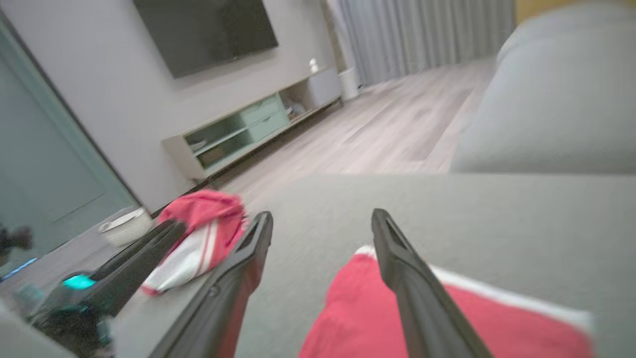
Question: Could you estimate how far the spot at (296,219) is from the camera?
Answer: 16.8 inches

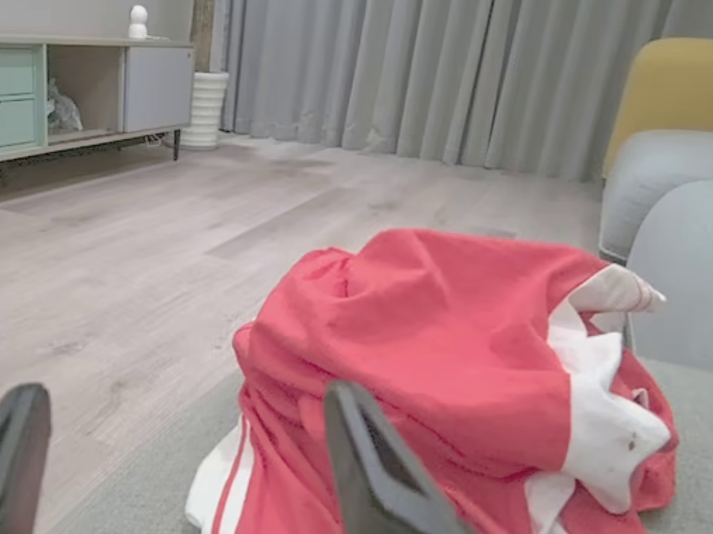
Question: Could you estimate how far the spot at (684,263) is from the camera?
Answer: 46.2 inches

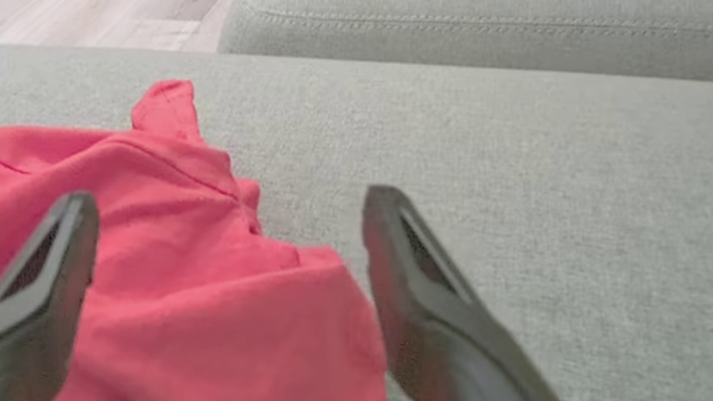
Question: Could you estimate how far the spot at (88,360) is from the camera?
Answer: 4.9 inches

